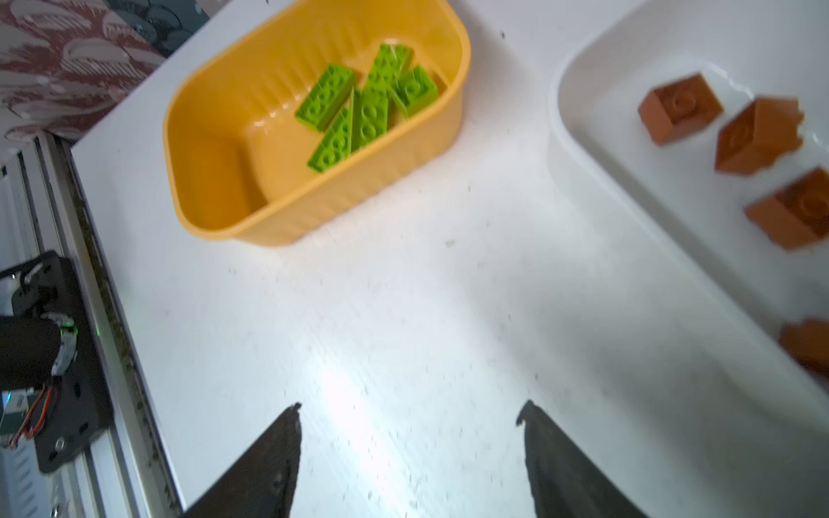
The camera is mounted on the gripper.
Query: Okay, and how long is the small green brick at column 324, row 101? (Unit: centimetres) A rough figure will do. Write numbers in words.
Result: seven centimetres
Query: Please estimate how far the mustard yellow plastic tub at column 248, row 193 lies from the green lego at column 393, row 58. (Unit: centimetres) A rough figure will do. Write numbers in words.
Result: eighteen centimetres
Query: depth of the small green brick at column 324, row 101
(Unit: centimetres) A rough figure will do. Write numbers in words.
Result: twenty-eight centimetres
